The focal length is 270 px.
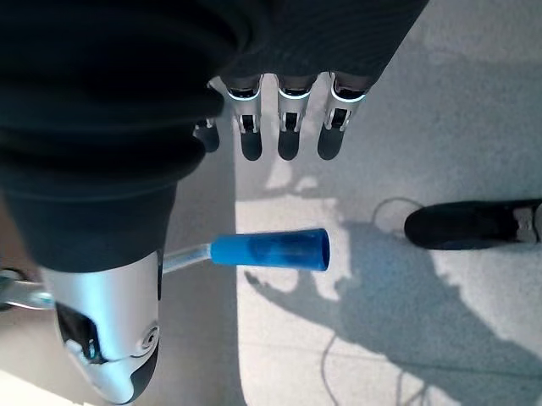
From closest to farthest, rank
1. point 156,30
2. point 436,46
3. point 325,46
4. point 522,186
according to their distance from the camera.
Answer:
point 156,30
point 325,46
point 522,186
point 436,46

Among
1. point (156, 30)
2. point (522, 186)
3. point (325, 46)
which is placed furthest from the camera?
point (522, 186)

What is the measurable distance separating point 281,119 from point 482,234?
1.220 feet

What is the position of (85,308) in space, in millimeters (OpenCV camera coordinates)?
(-48, 26, 75)

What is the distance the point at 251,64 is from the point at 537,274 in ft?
1.669

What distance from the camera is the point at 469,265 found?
40.8cm

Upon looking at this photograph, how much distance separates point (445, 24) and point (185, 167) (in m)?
0.589

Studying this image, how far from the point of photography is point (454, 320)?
0.407 meters

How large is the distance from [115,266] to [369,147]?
0.486 m

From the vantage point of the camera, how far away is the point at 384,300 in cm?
44.5

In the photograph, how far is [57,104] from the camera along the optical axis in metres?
0.047

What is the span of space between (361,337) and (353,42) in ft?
1.563

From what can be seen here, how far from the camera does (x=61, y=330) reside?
8.1cm

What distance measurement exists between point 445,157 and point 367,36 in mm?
453

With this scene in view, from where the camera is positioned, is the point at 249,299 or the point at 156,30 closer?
the point at 156,30

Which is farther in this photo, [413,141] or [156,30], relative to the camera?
[413,141]

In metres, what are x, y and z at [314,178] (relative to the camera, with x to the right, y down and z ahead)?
(0.108, -0.071, 0.507)

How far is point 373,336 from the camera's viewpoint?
0.445 m

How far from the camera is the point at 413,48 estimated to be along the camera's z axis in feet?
1.519

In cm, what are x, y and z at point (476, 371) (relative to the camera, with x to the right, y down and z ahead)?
(32.0, 23.0, 38.7)

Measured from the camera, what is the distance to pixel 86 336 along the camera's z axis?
0.081 meters

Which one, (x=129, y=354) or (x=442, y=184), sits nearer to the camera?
(x=129, y=354)

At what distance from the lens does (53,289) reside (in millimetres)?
72
